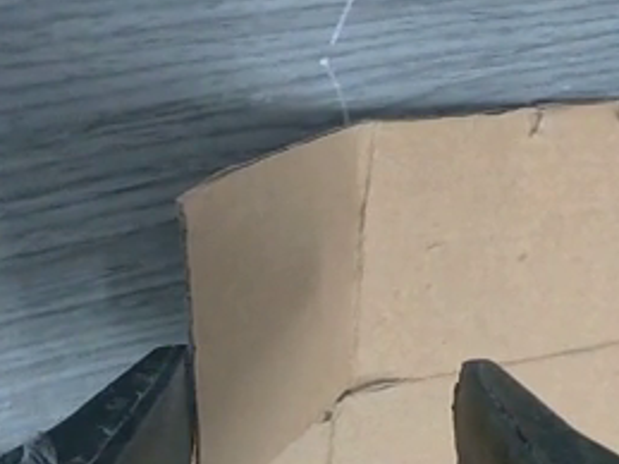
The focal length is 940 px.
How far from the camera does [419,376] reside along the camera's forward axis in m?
0.20

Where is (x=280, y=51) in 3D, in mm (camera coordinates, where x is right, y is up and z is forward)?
(-5, 33, 173)

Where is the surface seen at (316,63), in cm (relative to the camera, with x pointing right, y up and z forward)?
(0.1, 3.1, 17.6)

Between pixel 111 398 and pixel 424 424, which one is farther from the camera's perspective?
pixel 424 424

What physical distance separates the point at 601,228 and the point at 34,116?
0.422 ft

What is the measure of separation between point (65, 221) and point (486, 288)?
0.09 meters

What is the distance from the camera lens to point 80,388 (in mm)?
175

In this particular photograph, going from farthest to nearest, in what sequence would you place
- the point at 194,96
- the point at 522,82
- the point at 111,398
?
the point at 522,82
the point at 194,96
the point at 111,398

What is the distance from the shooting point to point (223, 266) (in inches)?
6.19

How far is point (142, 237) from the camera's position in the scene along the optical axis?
17.2 centimetres

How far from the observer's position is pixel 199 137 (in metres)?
0.17

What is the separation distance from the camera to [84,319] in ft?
0.56

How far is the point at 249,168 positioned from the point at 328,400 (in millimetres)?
59

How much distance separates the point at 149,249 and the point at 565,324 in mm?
102

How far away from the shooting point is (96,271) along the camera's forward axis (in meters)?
0.17

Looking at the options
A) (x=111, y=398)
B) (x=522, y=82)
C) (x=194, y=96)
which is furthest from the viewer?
(x=522, y=82)

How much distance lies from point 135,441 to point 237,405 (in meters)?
0.06

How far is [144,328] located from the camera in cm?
17.7

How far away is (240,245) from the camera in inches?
6.30

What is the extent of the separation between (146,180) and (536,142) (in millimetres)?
85

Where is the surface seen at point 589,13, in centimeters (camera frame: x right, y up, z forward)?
(5.9, 4.6, 19.9)

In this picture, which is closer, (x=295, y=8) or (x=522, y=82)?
(x=295, y=8)
